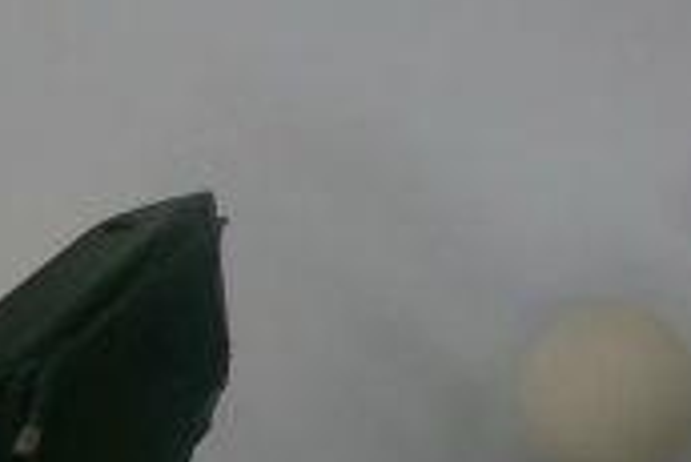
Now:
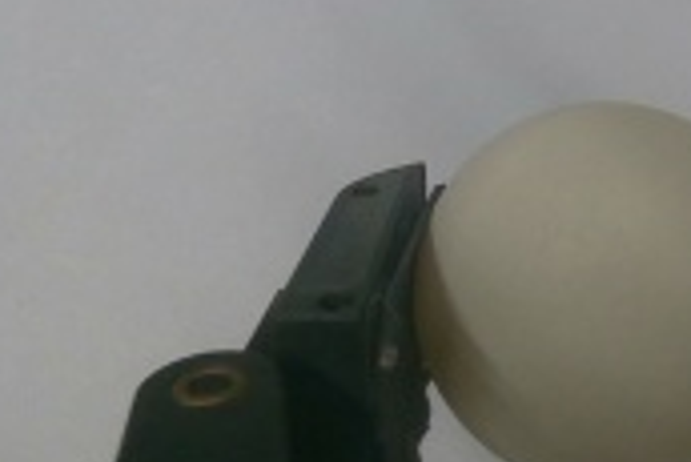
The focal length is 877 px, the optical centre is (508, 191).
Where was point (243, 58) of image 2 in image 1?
out of view
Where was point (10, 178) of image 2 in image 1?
out of view
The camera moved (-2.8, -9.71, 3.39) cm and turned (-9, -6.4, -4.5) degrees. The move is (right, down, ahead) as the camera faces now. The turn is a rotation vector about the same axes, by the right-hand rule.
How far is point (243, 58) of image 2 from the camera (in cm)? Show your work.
Match in image 1: out of view, so can't triangulate
Depth by eye ≈ 24.5 cm
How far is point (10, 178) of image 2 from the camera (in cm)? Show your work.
Match in image 1: out of view, so can't triangulate
Depth by eye ≈ 22.8 cm
